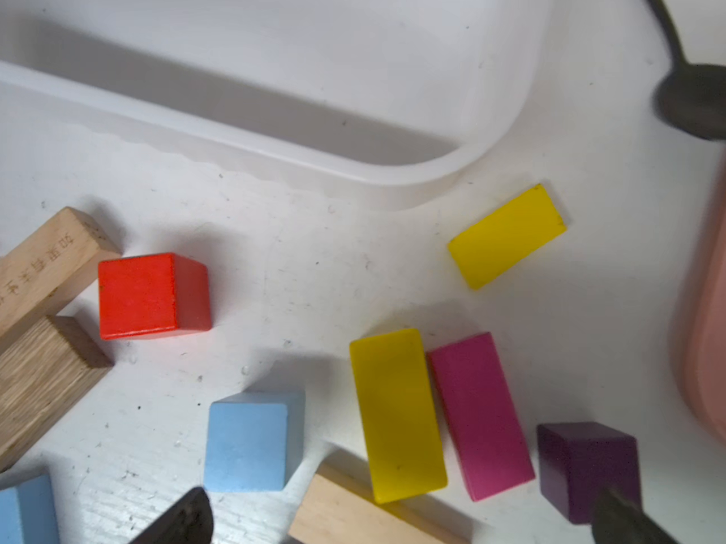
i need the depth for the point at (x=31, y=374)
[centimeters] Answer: around 17 cm
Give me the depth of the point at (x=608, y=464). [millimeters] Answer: around 134 mm
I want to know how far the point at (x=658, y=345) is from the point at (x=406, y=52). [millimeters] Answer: around 182 mm
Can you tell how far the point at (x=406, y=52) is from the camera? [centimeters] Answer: around 20 cm
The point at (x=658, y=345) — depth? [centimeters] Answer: around 17 cm
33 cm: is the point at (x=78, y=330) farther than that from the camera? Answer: no
